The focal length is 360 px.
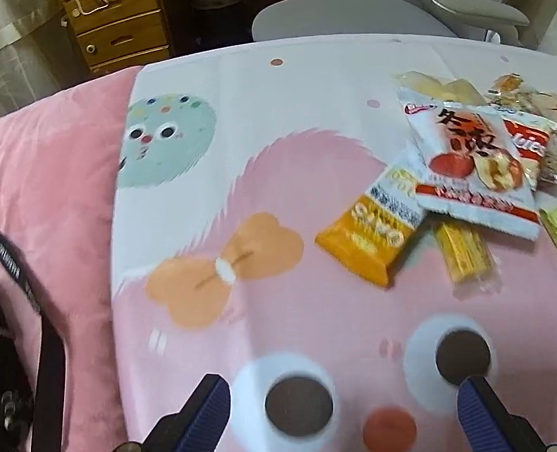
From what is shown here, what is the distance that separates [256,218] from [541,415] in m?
0.251

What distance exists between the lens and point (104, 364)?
353 millimetres

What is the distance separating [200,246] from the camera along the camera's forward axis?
0.830ft

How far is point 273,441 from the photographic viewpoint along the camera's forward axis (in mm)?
186

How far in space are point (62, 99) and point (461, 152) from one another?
0.663 m

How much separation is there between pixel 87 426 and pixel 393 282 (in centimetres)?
35.1

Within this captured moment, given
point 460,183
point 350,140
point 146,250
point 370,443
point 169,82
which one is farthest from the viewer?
point 169,82

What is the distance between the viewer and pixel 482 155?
0.216 m

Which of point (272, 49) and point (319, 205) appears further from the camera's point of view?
point (272, 49)

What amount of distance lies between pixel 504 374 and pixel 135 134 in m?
0.364

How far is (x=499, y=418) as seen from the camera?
0.070m

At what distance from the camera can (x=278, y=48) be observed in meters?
0.369

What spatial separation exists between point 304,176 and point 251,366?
0.145 m

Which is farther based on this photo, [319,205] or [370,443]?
[319,205]

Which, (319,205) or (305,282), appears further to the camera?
(319,205)

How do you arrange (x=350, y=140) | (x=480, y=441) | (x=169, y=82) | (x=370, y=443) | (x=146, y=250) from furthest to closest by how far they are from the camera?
(x=169, y=82) → (x=350, y=140) → (x=146, y=250) → (x=370, y=443) → (x=480, y=441)

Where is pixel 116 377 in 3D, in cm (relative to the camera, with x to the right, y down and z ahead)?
(-19.1, 15.9, 35.2)

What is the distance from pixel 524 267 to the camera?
0.227 m

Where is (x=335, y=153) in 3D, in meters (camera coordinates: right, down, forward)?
(0.045, -0.060, 0.286)

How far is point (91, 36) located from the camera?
3.335 ft

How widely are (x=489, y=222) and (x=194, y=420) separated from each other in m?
0.212

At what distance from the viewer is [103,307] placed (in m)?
0.383

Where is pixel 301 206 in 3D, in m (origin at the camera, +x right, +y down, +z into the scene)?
(0.017, -0.014, 0.262)
